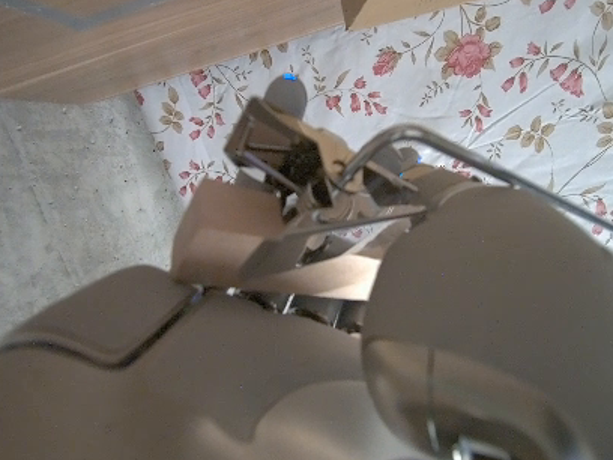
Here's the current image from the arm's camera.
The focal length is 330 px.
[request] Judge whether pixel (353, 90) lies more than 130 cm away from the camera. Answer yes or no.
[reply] no
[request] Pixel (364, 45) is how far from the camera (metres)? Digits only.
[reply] 0.539
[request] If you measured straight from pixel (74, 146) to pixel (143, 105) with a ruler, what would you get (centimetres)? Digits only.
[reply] 12.9
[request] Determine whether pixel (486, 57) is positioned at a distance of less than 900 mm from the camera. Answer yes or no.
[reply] yes
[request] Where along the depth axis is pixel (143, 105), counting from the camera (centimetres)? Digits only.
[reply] 62.2
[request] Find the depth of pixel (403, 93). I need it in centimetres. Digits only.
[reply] 54.6
